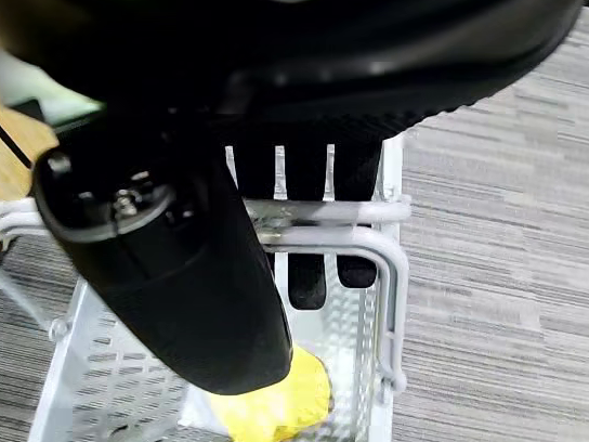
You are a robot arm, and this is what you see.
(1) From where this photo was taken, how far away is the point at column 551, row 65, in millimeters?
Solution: Maybe 1254 millimeters.
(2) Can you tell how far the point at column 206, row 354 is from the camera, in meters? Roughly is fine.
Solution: Looks like 0.08 meters.
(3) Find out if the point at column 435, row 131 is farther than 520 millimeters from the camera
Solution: yes
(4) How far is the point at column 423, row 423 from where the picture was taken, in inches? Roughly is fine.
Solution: It's roughly 22 inches from the lens.
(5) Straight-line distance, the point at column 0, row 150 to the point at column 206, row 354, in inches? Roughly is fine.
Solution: Roughly 28 inches in a straight line.
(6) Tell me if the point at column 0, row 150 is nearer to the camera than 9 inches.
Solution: no
